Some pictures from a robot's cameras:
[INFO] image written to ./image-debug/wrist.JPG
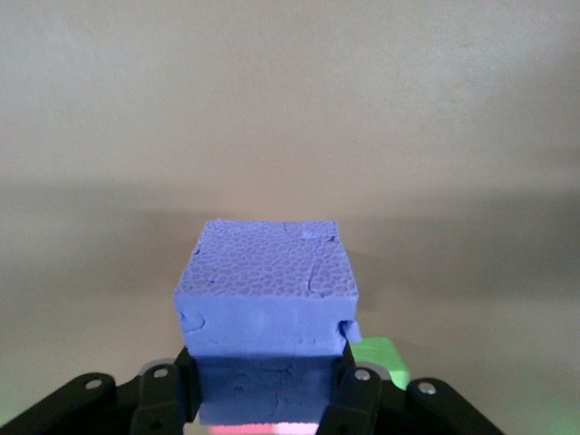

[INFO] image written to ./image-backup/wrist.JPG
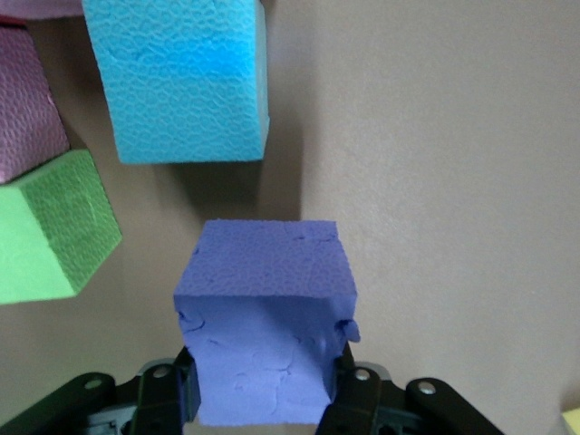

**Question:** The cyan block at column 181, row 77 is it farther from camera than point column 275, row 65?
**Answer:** no

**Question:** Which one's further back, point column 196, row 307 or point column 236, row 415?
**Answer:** point column 236, row 415

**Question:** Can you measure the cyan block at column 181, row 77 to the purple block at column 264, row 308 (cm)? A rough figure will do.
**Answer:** 9

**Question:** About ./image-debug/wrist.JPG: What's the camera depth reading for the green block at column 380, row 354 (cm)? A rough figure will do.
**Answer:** 34

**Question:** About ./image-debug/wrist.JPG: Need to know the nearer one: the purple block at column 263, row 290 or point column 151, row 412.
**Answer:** point column 151, row 412

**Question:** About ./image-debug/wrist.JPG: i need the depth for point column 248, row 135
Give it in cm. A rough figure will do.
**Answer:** 32

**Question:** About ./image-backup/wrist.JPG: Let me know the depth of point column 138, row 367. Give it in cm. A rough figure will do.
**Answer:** 27

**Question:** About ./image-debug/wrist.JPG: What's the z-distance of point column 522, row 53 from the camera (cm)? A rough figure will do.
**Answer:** 31

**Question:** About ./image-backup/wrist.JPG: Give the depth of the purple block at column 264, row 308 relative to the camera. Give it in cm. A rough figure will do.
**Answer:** 11

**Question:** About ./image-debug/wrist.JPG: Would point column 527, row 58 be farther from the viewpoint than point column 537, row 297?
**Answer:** no

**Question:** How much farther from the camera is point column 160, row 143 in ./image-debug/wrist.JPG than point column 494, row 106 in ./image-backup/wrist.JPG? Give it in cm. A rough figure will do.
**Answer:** 13

